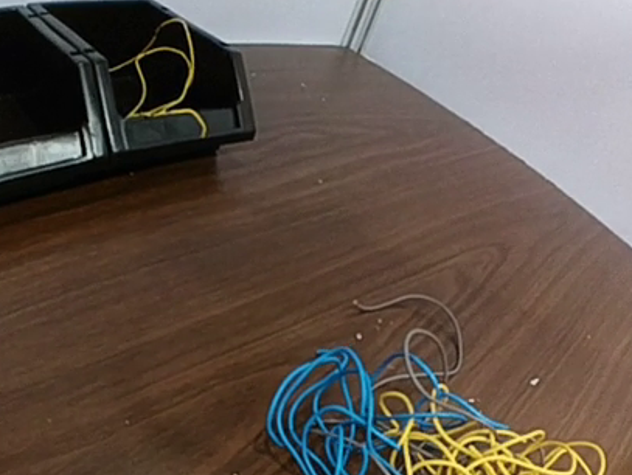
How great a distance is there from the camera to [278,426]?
0.21 meters

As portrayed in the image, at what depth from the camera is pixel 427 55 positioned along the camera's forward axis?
76.1 cm

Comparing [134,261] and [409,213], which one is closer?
[134,261]

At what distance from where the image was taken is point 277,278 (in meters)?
0.31

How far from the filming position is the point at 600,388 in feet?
1.07

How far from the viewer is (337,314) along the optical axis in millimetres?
303

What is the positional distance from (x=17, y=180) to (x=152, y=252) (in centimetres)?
9.0

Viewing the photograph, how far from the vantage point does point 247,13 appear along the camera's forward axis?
663mm

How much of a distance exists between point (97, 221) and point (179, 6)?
1.297 ft

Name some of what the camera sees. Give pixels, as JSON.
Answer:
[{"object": "thin grey-brown wire", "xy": [429, 343]}]

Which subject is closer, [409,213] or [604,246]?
[409,213]

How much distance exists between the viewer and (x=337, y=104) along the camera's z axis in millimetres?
569

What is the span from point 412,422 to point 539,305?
228mm

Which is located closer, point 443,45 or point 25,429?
point 25,429

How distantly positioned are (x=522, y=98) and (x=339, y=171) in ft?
1.25

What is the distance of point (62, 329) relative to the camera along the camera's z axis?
231 millimetres

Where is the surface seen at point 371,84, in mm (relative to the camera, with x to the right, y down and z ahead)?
(74, -204, 673)

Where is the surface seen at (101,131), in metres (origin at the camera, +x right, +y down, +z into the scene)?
(-0.129, -0.067, 0.295)
